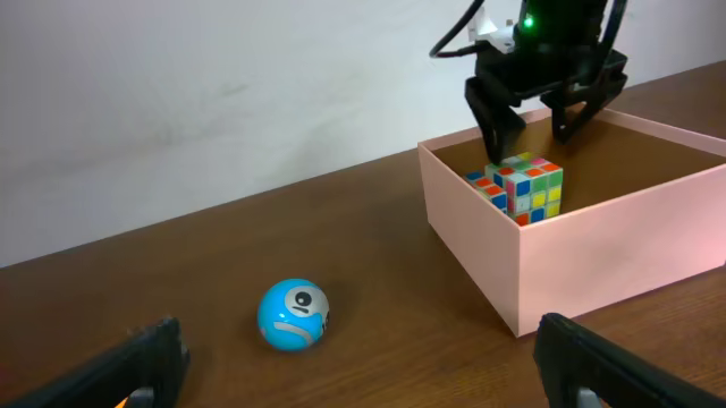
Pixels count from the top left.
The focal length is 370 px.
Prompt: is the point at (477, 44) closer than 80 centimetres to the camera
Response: yep

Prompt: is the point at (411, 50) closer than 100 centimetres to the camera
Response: yep

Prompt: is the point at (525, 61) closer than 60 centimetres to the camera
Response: yep

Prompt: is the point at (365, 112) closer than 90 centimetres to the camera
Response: yep

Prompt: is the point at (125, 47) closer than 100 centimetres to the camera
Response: yep

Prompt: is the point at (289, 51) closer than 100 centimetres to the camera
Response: yep

